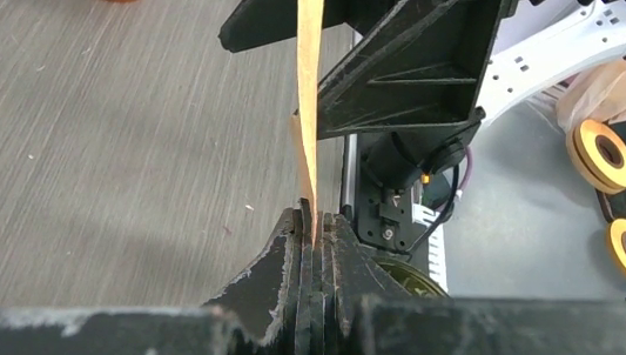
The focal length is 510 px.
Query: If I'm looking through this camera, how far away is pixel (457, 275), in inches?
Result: 22.7in
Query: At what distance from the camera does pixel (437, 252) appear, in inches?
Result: 22.8in
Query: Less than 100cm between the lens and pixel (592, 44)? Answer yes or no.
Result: yes
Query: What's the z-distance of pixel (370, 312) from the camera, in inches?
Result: 1.4in
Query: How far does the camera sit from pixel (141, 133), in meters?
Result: 0.488m
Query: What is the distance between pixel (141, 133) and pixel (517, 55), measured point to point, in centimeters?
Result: 37.0cm
